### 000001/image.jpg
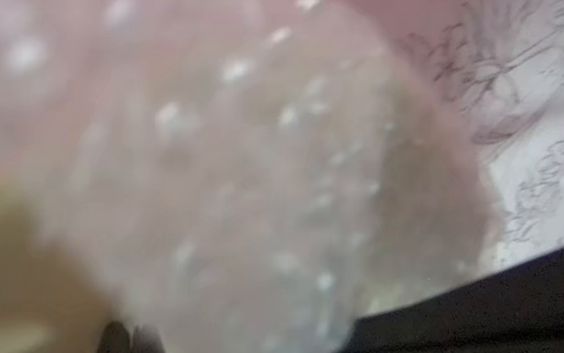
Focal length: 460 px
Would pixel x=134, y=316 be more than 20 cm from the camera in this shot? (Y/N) N
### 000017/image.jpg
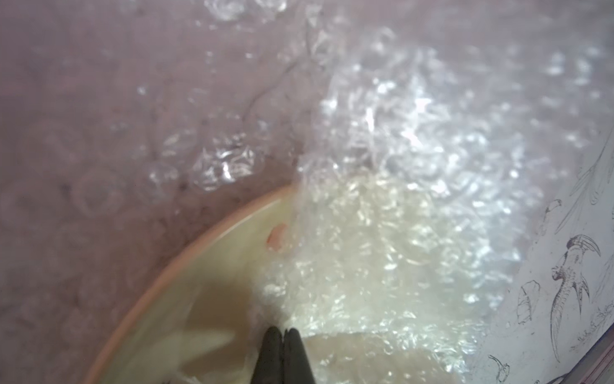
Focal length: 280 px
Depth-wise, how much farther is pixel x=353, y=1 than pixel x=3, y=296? about 2.7 cm
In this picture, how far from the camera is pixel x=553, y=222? about 21.9 cm
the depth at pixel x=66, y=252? about 6.2 cm
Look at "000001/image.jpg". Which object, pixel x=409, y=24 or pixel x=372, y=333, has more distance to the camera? pixel x=409, y=24
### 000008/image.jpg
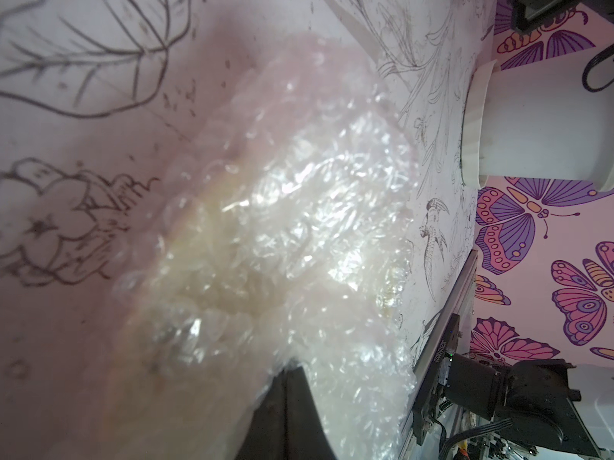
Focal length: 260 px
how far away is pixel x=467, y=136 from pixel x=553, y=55 about 25.9 cm
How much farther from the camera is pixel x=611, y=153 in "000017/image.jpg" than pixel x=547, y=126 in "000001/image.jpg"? 4.5 cm
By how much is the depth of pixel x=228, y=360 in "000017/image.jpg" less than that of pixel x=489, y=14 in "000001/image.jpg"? 6.4 cm
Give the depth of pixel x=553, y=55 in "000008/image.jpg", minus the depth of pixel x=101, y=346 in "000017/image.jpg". 35.9 cm
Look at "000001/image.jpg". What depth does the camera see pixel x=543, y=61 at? about 18.8 cm
